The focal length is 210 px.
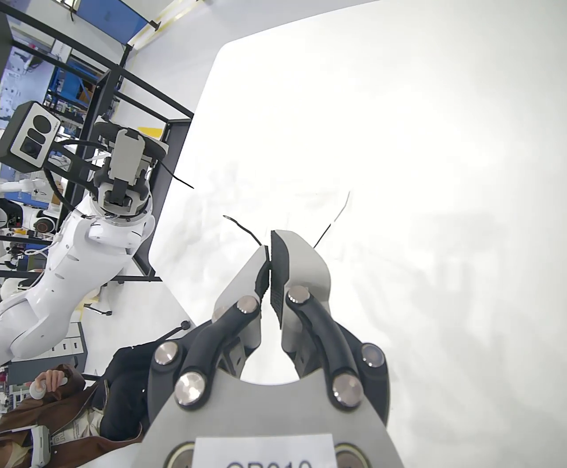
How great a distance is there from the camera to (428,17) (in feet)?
0.771

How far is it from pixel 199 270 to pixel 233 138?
275 millimetres

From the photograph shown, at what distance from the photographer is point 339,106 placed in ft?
0.971

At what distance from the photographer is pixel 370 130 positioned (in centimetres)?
26.3

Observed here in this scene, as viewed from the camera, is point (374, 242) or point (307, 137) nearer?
point (374, 242)

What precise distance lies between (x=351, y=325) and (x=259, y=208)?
21.7cm

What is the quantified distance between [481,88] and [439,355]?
268 millimetres

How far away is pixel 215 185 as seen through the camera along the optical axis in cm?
44.5

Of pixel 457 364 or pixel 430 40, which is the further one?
pixel 430 40

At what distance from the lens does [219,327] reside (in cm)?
7.6

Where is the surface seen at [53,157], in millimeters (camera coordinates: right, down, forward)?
(-266, -91, 240)

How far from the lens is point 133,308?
1.759 metres

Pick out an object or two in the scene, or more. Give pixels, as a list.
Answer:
- thin black strand (179, 179)
- zip tie (332, 220)

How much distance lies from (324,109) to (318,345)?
33.0 centimetres

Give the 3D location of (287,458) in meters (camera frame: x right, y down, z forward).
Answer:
(0.002, 0.050, 0.046)

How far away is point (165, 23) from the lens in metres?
2.697

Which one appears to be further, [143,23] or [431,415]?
[143,23]

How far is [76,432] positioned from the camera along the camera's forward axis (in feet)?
2.479
